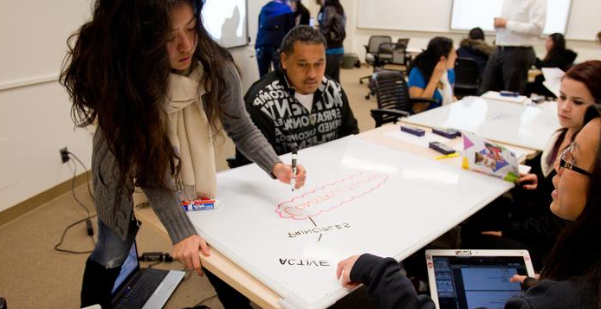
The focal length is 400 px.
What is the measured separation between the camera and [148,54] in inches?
40.8

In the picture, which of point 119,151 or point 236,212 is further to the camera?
point 236,212

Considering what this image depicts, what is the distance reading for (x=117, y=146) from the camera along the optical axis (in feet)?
3.62

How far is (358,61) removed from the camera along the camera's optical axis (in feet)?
28.5

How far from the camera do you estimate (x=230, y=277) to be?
3.50 ft

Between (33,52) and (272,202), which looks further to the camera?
(33,52)

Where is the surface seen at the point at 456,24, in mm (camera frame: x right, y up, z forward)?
(3079, 2556, 7750)

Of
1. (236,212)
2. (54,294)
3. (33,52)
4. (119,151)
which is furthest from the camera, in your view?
(33,52)

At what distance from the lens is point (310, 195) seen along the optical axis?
1.50 metres

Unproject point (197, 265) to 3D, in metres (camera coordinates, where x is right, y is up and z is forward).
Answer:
(-0.29, -0.31, 1.15)

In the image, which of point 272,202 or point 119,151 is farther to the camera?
point 272,202

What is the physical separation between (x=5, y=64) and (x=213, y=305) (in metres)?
1.93

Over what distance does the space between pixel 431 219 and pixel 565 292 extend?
25.0 inches

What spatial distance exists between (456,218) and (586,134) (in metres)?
0.60

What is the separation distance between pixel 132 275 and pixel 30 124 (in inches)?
54.4

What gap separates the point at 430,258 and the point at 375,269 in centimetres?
39

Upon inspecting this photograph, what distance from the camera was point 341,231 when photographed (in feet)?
4.12

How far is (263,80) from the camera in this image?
2065 mm

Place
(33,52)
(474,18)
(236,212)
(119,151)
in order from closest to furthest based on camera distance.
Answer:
(119,151), (236,212), (33,52), (474,18)

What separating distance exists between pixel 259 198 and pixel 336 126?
87 centimetres

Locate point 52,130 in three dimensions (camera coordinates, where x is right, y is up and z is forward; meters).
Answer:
(-1.72, 0.17, 2.85)

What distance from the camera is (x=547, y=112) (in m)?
2.88

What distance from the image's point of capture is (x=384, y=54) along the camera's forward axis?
22.2 feet
